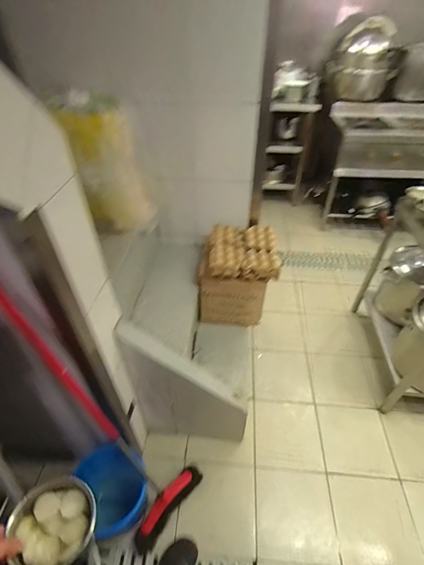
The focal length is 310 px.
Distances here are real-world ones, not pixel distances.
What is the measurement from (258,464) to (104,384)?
74.9cm

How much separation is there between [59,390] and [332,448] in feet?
3.832

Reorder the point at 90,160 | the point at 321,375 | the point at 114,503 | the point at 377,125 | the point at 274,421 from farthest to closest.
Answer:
the point at 377,125
the point at 321,375
the point at 274,421
the point at 114,503
the point at 90,160

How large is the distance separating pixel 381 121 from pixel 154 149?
2.008 meters

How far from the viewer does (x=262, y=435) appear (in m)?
1.401

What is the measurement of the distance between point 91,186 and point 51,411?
83.9cm

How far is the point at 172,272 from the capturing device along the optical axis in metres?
1.601

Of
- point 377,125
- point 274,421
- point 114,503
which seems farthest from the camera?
point 377,125

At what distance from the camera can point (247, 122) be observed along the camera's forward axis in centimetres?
124.4

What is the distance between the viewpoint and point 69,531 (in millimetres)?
479

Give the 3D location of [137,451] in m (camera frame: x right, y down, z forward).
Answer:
(-0.287, 0.654, 1.185)

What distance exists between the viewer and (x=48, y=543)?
18.17 inches

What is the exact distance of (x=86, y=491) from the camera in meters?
0.511

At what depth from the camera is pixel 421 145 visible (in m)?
2.027

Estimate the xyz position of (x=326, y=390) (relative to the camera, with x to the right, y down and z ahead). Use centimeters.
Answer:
(58.4, 55.5, 156.7)

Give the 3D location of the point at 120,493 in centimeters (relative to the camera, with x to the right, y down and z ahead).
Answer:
(-35.5, 81.8, 118.4)

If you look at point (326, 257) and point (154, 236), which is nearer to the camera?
point (154, 236)

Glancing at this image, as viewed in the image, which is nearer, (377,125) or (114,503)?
(114,503)

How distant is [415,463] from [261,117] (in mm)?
1588

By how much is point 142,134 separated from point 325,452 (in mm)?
1512

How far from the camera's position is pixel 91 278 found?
816 millimetres

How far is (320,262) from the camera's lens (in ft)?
7.751
